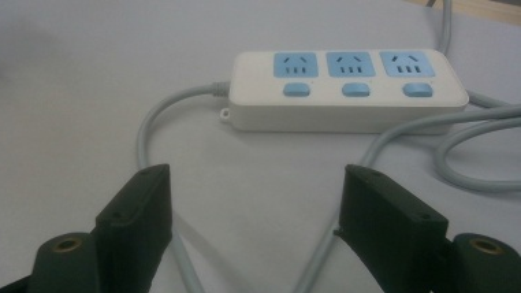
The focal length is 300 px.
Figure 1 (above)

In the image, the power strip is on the right.
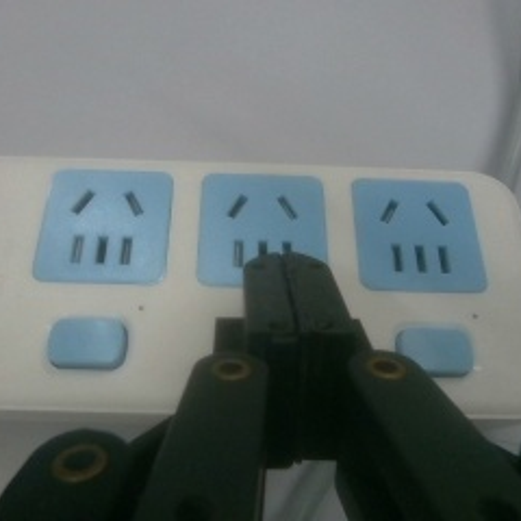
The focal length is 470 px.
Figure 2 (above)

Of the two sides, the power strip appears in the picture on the left.
